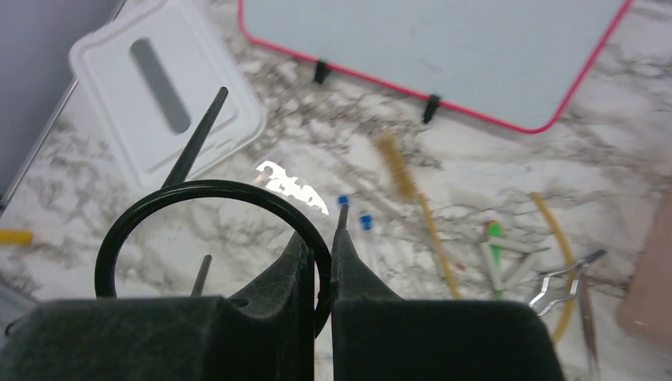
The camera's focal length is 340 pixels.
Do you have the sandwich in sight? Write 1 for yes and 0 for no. 0
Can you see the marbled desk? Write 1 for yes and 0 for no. 1
